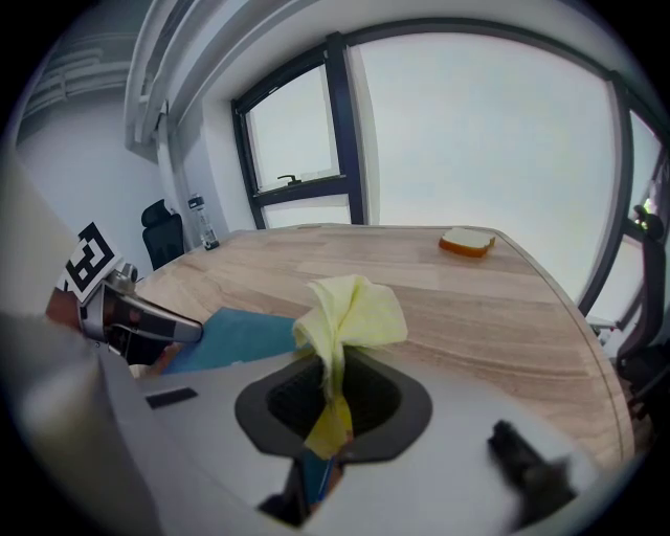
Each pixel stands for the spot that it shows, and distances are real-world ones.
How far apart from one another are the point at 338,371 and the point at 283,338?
84 millimetres

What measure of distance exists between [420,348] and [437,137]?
89.2cm

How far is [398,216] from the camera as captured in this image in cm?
82.6

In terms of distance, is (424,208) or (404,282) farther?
(424,208)

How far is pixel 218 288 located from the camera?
0.285m

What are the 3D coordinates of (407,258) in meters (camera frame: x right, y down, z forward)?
(0.134, -0.020, 0.288)

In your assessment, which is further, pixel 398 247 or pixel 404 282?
pixel 398 247

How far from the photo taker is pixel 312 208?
1.030 metres

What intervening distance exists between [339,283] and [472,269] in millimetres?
253

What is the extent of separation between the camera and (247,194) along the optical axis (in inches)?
45.00

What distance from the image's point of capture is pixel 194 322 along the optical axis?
0.153m

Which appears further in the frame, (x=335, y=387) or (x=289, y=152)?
(x=289, y=152)

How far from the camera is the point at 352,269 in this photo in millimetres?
278

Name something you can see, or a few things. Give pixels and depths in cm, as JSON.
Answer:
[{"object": "blue cover", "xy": [235, 336], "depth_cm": 15.7}]

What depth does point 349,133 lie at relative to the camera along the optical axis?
629 millimetres

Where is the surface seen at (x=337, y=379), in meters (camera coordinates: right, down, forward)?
(0.000, 0.072, 0.090)

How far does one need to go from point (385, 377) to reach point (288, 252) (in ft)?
1.254

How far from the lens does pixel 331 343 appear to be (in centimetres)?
9.3
